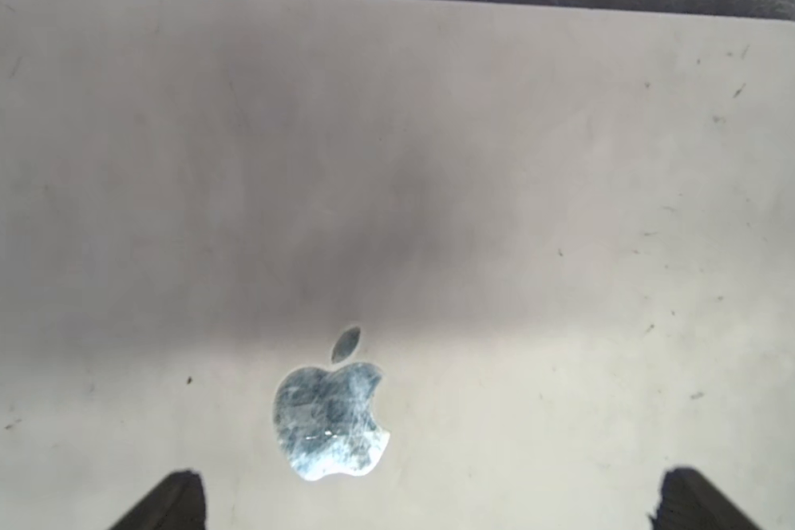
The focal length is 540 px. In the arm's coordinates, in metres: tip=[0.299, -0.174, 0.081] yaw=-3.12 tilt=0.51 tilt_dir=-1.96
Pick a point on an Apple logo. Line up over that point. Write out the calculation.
Apple logo: pixel (333, 417)
Where the gripper would land: (376, 390)
Offset right in the picture ~ -0.012 m
Offset up in the picture ~ -0.007 m
Picture right, in the arm's axes = (cos(yaw), sin(yaw)) = (cos(-3.12), sin(-3.12)) = (-1.000, -0.022)
Picture up, in the arm's axes = (-sin(yaw), cos(yaw)) = (0.022, -1.000)
Move = offset right * picture right + offset up * picture up = -0.012 * (-1.000, -0.022) + (-0.007) * (0.022, -1.000) = (0.012, 0.007) m
Goal = tip + move = (0.299, -0.174) + (0.012, 0.007) = (0.311, -0.167) m
Length of the move = sqrt(0.012**2 + 0.007**2) = 0.014 m
Already lined up (within 0.02 m)? 0.014 < 0.02, so yes
